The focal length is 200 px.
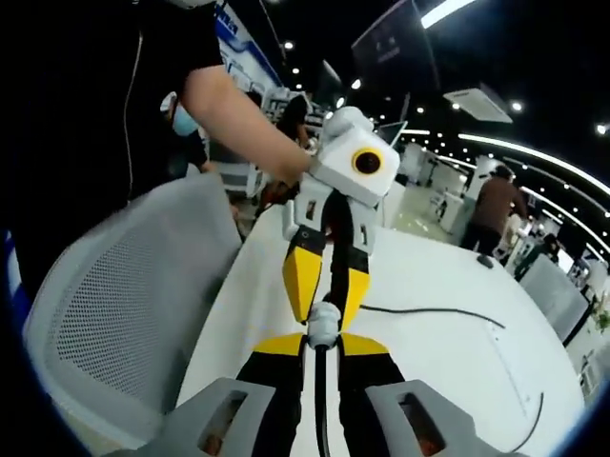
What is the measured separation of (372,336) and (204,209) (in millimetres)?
350

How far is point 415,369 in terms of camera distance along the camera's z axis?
0.23 meters

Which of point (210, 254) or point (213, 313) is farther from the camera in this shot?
point (210, 254)

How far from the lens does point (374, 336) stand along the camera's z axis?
0.28 m

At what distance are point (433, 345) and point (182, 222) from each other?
46.2cm

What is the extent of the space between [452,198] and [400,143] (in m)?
2.20

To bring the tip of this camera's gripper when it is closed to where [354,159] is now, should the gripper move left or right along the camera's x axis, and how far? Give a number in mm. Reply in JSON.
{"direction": "right", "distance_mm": 31}

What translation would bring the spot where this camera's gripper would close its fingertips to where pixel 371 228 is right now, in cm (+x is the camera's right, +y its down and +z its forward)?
(5.5, -7.0, 7.2)

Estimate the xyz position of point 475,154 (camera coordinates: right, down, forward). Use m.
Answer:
(4.409, -2.238, 3.823)

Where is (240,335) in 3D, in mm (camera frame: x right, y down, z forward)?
(-96, 132, 235)

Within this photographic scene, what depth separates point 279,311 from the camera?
0.951 feet

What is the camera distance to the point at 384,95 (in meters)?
3.73

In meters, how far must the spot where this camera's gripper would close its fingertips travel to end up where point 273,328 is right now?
0.16

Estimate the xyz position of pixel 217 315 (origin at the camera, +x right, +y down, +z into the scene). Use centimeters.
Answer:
(-13.6, 11.3, 25.1)

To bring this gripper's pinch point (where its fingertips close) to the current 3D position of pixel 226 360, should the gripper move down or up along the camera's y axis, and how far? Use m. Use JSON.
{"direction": "down", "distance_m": 0.088}

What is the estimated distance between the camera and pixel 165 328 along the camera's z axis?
0.18 m

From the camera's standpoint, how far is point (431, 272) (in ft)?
1.63

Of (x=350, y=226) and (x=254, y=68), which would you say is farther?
(x=254, y=68)

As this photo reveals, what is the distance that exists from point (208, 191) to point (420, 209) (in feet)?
16.25

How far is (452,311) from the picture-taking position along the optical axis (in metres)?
0.36

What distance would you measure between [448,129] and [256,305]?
223.97 inches

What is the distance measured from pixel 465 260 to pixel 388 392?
85.2cm

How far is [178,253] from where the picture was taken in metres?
0.24

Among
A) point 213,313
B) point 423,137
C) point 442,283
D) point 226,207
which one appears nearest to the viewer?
point 213,313

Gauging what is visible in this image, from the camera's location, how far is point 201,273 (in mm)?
285

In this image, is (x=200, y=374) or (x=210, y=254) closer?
(x=200, y=374)

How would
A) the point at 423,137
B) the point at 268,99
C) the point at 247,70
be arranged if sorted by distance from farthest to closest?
the point at 423,137
the point at 268,99
the point at 247,70
